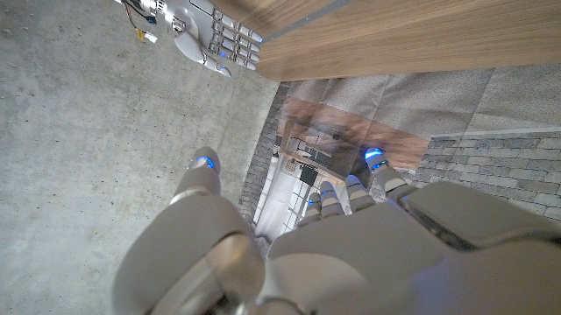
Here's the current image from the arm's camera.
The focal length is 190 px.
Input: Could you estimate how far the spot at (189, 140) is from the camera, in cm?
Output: It's 88.3 centimeters away.
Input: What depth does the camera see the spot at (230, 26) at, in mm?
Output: The camera is 428 millimeters from the spot at (230, 26).
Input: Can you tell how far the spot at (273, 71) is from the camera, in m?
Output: It's roughly 0.886 meters from the lens.
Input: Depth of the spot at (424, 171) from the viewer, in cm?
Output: About 45.9 centimeters from the camera.
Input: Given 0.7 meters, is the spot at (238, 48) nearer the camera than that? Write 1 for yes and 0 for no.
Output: 1
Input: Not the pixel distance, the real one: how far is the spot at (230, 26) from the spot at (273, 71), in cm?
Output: Close to 48.0 centimeters.
